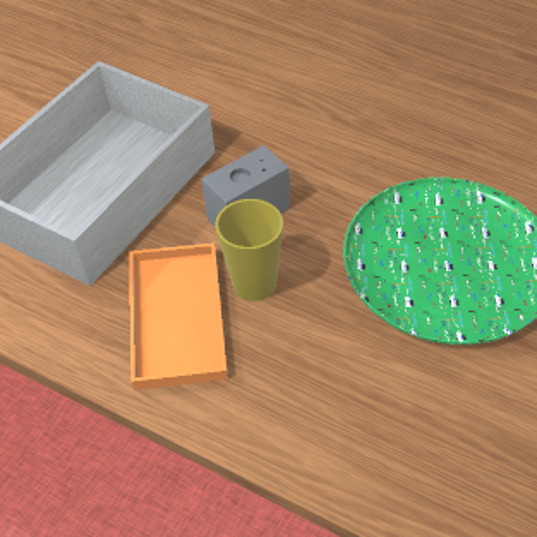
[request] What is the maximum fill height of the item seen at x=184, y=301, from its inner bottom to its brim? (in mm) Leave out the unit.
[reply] 14
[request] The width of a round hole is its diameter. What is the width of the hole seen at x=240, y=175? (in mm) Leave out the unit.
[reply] 25
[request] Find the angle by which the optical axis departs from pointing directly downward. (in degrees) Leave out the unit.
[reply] 40
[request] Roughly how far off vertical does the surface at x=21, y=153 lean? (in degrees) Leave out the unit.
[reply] 0
